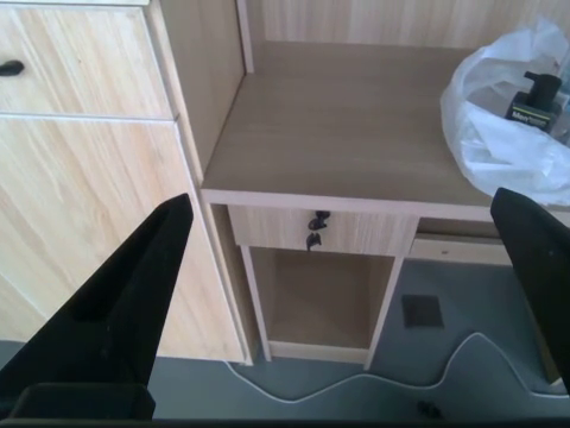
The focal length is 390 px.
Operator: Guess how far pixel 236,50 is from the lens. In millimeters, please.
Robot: Its depth is about 623 mm.
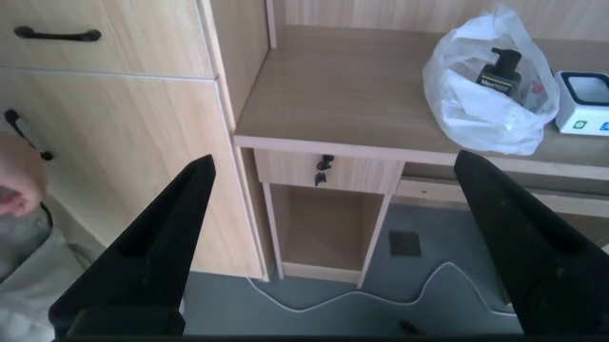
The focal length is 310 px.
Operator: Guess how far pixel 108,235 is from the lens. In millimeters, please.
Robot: Its depth is about 780 mm.
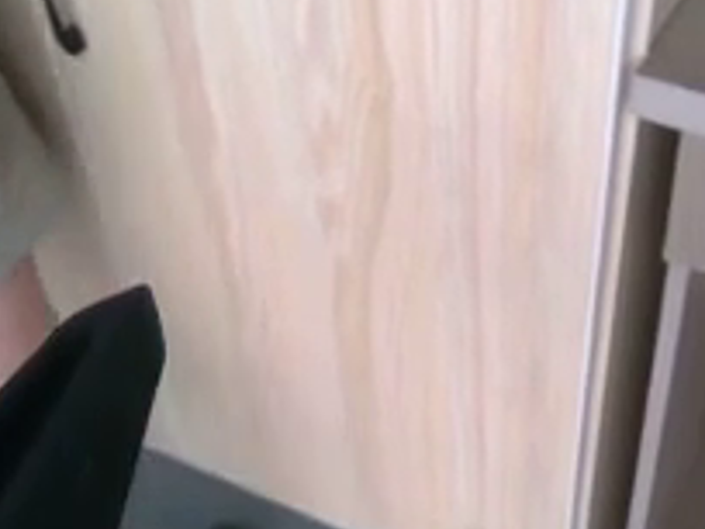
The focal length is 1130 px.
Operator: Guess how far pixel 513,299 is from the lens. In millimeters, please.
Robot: Its depth is about 706 mm.
